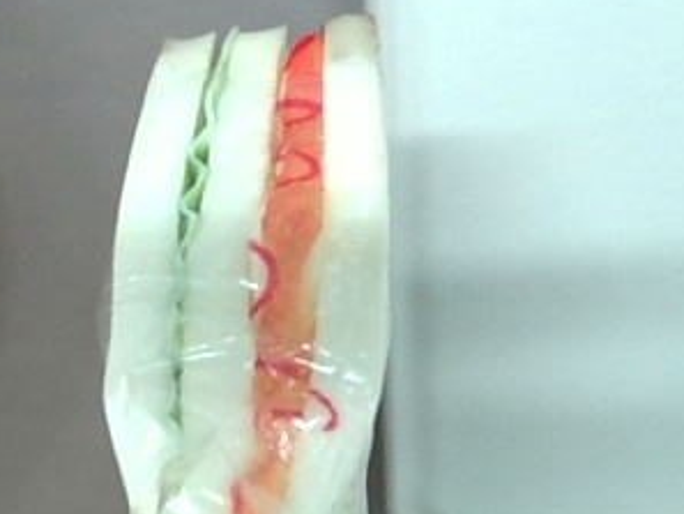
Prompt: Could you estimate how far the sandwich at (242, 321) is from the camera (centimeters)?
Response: 15.3 cm

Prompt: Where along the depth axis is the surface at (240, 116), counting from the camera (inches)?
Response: 7.1 in

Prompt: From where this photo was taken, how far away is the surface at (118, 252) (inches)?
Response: 6.5 in

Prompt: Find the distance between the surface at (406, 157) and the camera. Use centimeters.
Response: 34.4 cm

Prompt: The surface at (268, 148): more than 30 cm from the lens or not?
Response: no

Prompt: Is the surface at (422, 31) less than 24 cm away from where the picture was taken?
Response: no

